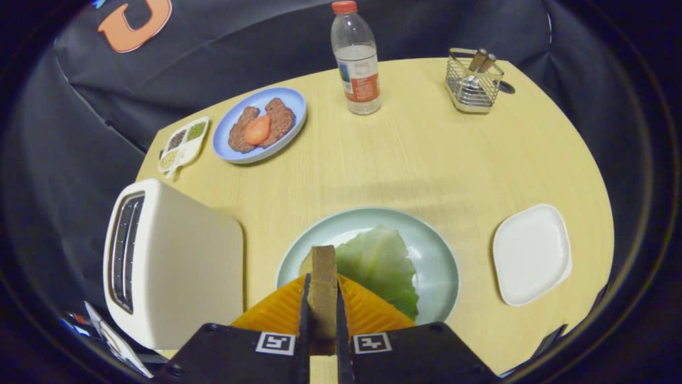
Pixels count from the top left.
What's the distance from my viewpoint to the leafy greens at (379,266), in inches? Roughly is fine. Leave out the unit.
9
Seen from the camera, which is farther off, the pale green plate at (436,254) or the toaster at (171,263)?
pale green plate
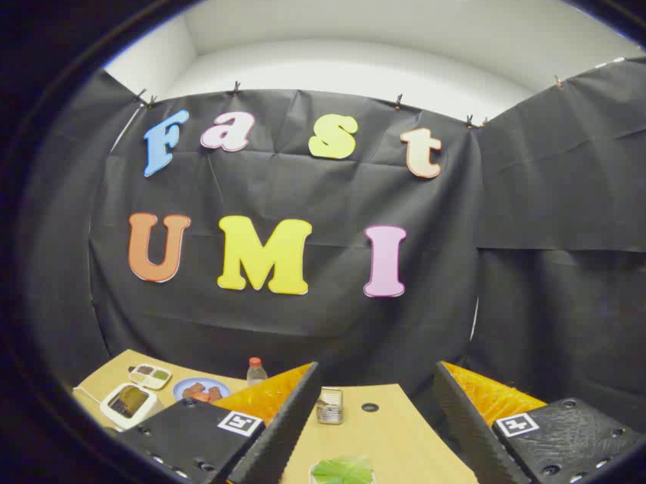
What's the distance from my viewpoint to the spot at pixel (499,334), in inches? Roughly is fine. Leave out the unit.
28
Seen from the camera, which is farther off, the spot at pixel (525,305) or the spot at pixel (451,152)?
spot at pixel (451,152)
